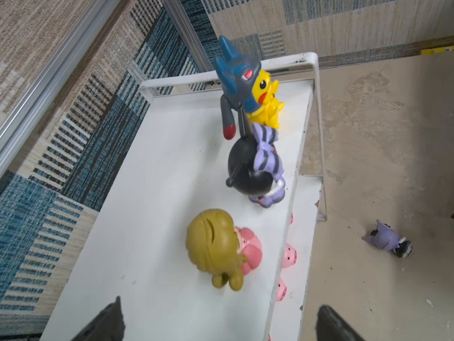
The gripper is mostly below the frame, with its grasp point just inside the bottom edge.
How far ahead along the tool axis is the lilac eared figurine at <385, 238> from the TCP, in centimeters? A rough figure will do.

About 24 centimeters, forward only.

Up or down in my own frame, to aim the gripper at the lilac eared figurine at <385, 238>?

Move the gripper down.

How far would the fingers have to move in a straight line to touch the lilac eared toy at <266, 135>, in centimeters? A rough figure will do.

Something like 9 centimeters.

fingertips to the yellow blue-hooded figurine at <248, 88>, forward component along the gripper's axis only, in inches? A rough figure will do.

Approx. 4 inches.

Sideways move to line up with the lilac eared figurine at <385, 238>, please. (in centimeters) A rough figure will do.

Close to 28 centimeters right.

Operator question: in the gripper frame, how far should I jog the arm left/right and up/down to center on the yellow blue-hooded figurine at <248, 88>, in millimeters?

Move 22 millimeters right and 73 millimeters up.

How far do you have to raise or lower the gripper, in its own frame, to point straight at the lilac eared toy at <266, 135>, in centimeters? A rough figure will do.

Shift 5 centimeters up.

